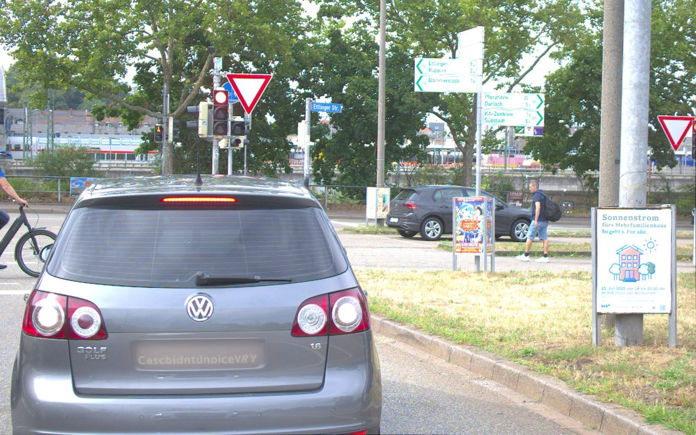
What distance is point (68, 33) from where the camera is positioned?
1747 inches

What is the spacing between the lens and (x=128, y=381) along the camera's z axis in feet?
17.6

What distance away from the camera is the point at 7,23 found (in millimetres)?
42863

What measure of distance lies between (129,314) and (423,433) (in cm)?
277

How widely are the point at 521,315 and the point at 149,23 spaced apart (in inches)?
1327

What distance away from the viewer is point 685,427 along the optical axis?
7.07 metres

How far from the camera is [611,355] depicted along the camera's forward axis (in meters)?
9.66

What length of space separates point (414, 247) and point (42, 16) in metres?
19.9

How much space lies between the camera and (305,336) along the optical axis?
5.43 meters

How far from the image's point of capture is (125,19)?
43552 mm

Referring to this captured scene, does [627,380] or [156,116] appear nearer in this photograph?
[627,380]

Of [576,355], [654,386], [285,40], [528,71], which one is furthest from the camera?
[528,71]

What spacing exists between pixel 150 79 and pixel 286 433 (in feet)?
136

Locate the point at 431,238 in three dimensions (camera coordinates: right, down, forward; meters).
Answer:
(2.28, 0.67, 33.02)

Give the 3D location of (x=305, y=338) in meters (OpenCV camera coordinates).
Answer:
(-0.17, 0.54, 5.44)

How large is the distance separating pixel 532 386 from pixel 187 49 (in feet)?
126

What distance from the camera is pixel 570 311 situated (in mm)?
13643

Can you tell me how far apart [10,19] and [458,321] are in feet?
112

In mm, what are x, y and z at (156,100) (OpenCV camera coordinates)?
(-7307, -4325, 48033)

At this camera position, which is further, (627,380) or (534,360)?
(534,360)

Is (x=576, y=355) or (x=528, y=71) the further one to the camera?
(x=528, y=71)

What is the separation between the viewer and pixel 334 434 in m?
5.52

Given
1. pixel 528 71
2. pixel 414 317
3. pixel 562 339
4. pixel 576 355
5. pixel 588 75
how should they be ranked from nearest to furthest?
pixel 576 355 < pixel 562 339 < pixel 414 317 < pixel 528 71 < pixel 588 75
